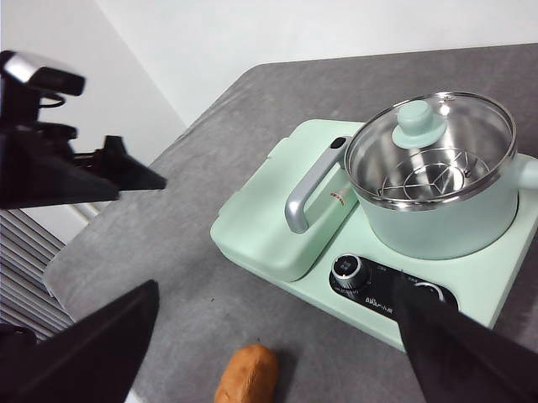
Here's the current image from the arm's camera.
Is the gap between the fingertips and the small steamer at (441, 214) smaller than 50 cm? Reply YES or NO.
YES.
What vertical jog, in the gripper's frame, puts the fingertips in line with the potato at (245, 374)? Measure in centimetres. No need to be exact.
Around 24 cm down, I think.
Which way to the potato at (245, 374) from the tool tip, left or right?
Left, as far as I can tell.
If I'm looking through this camera, how far away is the potato at (245, 374)? Measure in centimetres. No need to be exact.
40 cm or so.
